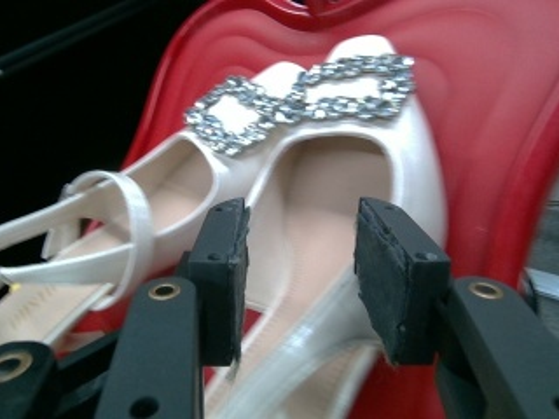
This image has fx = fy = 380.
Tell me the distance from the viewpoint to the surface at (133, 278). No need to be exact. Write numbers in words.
one hundred seventy-four millimetres
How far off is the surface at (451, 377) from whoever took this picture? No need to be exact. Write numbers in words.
seventy millimetres
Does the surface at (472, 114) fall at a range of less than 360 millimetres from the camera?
yes
